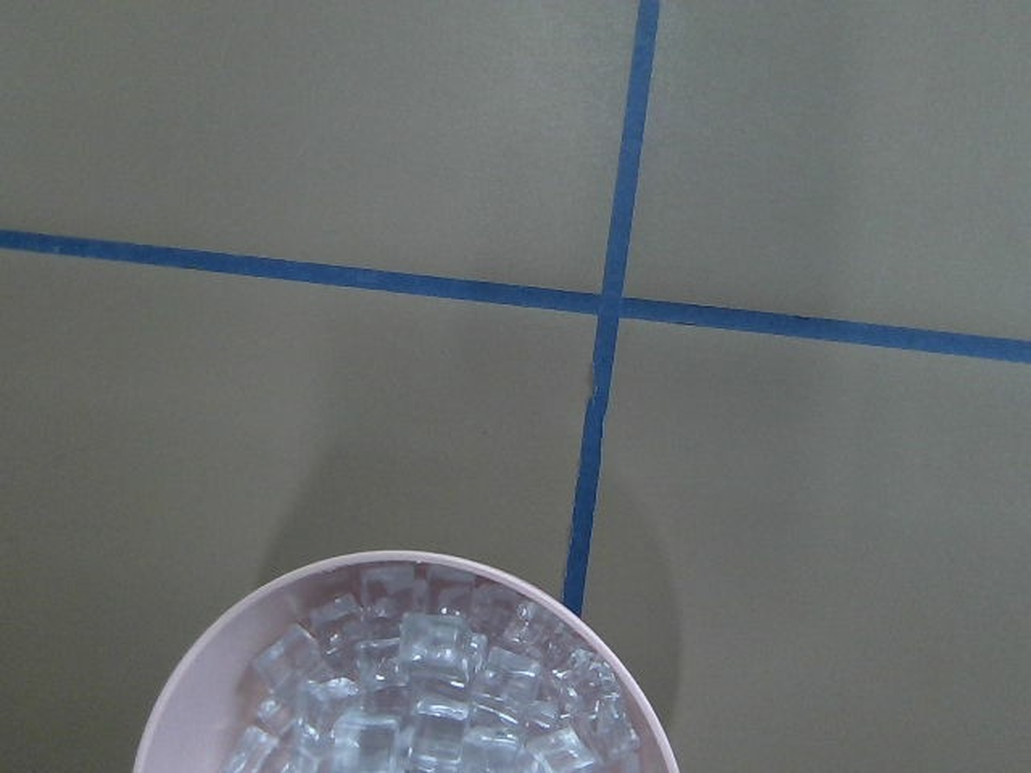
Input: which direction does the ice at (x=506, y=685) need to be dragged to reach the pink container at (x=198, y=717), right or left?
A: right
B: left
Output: B
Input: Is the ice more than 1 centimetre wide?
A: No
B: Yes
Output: B
